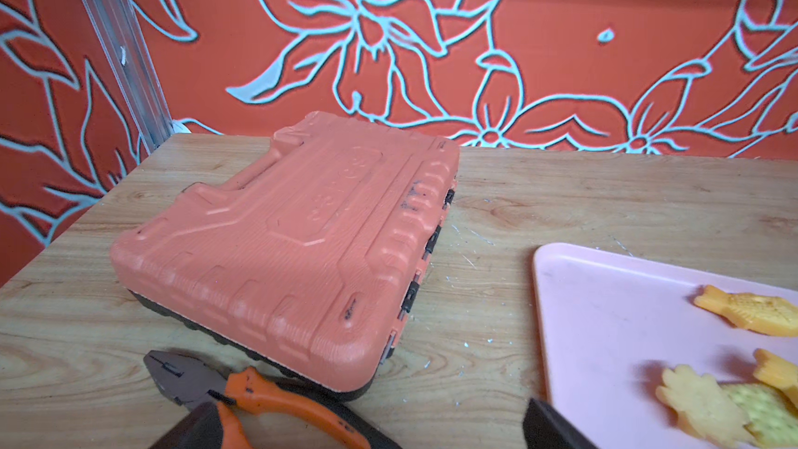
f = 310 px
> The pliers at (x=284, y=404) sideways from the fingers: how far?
0.05 meters to the left
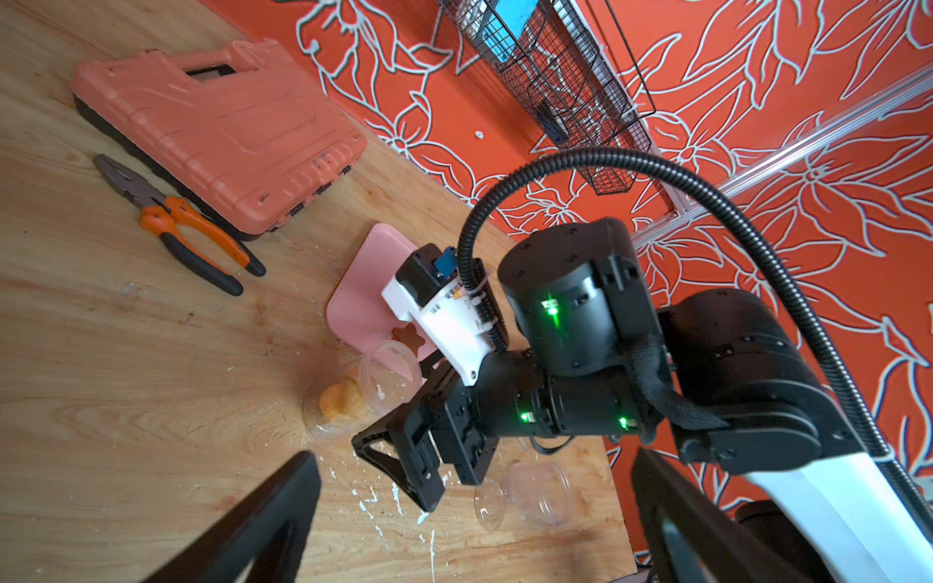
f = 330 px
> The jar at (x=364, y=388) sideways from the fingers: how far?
0.09 meters to the left
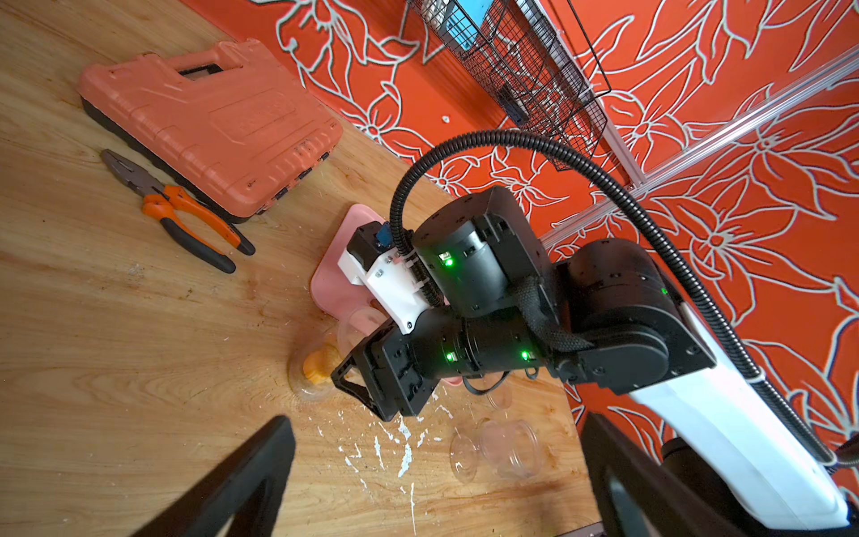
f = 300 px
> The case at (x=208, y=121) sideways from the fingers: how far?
0.27 meters to the left
